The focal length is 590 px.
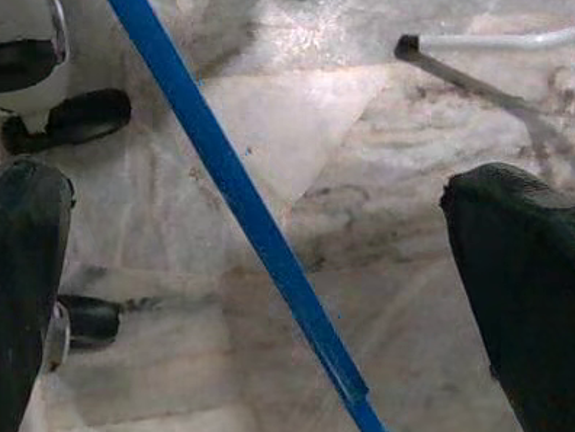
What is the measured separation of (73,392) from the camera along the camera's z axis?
779mm

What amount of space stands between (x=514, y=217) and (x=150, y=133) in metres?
0.81

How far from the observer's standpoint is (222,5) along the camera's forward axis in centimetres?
88.6

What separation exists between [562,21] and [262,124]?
50.2 centimetres

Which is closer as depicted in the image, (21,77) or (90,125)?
(21,77)

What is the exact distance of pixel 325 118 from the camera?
87.7 cm

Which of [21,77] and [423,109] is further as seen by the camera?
[423,109]

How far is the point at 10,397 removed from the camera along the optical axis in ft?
0.24

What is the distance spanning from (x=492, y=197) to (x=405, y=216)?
79.0 centimetres

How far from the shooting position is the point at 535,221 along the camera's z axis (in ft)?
0.26

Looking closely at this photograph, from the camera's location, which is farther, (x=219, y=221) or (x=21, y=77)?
(x=219, y=221)

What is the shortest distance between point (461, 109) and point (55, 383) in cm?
69.7

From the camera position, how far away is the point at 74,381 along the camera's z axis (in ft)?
2.56

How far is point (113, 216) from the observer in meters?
0.82

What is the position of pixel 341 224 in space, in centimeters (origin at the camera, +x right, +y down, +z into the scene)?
(7.5, 1.1, 85.4)

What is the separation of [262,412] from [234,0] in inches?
23.58

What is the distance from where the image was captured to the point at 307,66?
2.909 ft

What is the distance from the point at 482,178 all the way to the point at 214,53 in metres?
0.82

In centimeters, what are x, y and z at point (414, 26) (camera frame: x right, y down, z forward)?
(19.4, -29.2, 91.8)

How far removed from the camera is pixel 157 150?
0.84 metres

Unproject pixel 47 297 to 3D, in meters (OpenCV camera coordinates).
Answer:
(-0.036, 0.012, 0.085)
